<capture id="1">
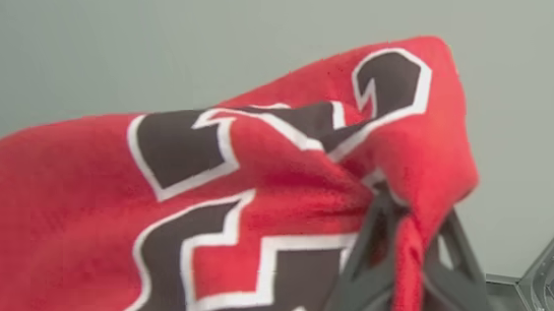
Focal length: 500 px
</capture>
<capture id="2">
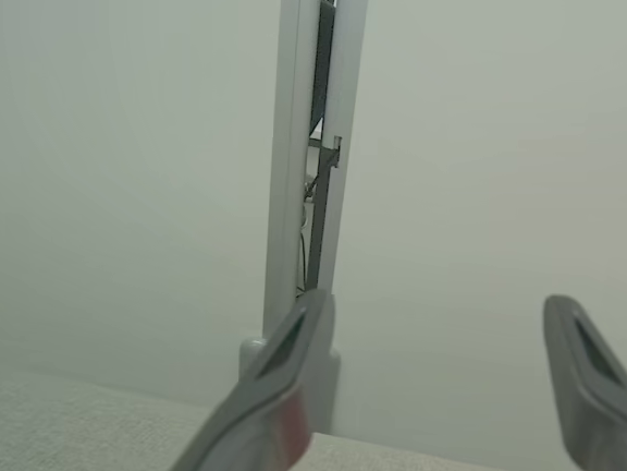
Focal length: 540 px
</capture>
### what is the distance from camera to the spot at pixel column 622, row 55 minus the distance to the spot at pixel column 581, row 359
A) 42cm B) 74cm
A

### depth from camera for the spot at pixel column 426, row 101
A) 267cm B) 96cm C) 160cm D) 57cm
D

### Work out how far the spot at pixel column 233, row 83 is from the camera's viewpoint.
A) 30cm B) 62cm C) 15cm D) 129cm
B

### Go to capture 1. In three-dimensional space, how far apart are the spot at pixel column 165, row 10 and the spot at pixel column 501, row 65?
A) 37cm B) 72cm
A

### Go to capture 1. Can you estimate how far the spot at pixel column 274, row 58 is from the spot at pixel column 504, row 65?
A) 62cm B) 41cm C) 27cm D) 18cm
C

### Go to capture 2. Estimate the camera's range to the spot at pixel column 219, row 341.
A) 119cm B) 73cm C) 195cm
B

